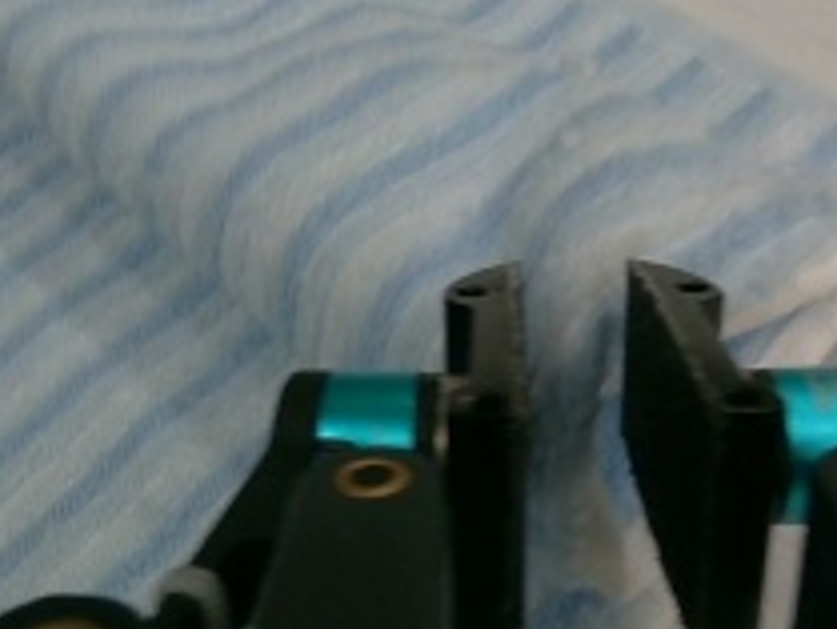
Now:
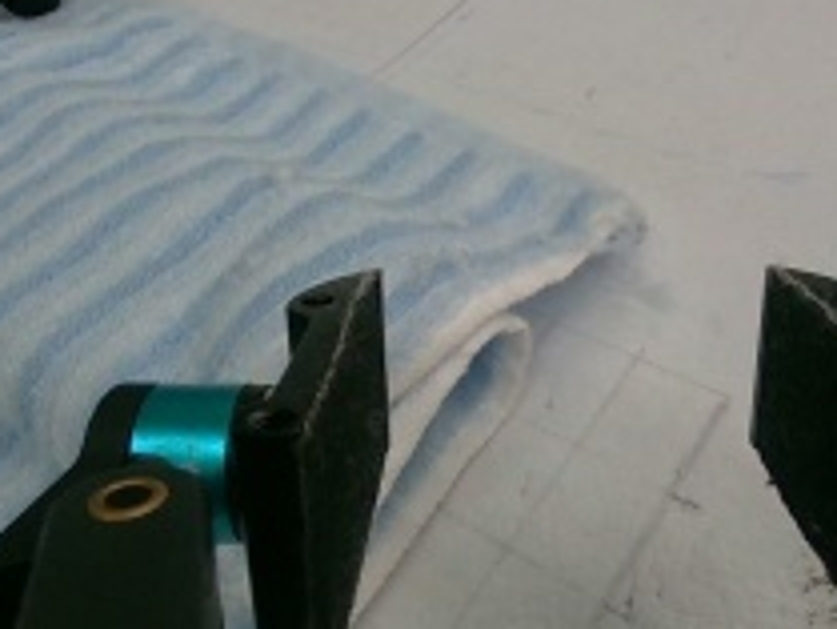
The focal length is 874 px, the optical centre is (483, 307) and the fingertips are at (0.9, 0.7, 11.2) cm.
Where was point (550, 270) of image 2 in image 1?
out of view
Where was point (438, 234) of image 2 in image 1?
[764, 177]
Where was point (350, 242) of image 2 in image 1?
[663, 162]
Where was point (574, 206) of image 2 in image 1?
out of view
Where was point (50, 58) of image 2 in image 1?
out of view
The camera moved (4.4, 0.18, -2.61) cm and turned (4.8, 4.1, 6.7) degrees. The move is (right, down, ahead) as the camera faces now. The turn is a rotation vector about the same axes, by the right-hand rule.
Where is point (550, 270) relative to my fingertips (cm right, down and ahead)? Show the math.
Same point in image 1: out of view, so can't triangulate
Estimated depth ≈ 17.7 cm
Right of the camera = (x - centre x) · depth / focal length = (550 - 483) · 17.7 / 874 = 1.4 cm
Down from the camera = (y - centre y) · depth / focal length = (270 - 307) · 17.7 / 874 = -0.7 cm
From the fingertips = (right, down, depth) - fingertips = (1.4, -0.7, 17.7) - (0.9, 0.7, 11.2) = (0.5, -1.4, 6.5) cm
Between the fingers? no
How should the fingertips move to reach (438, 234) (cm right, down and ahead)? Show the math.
Same point in image 1: (764, 177)
Lens distortion: small
With the camera's turn undone = (764, 177) rotated by (-4.8, -4.1, -6.7) degrees = (682, 225)
Disparity in x = 682 - 438 = 244 px
Pixels from centre = 682 - 483 = 199 px
Depth = (focal length · move right - pixels from centre · move ahead) / disparity = (874 · 4.4 - 199 · (-2.61)) / 244 = (3845.6 - (-519.39)) / 244 = 4364.99 / 244 = 17.9 cm
Right of the camera = (x - centre x) · depth / focal length = (438 - 483) · 17.9 / 874 = -0.9 cm
Down from the camera = (y - centre y) · depth / focal length = (234 - 307) · 17.9 / 874 = -1.5 cm
From the fingertips = (right, down, depth) - fingertips = (-0.9, -1.5, 17.9) - (0.9, 0.7, 11.2) = (-1.8, -2.2, 6.7) cm
Between the fingers? no
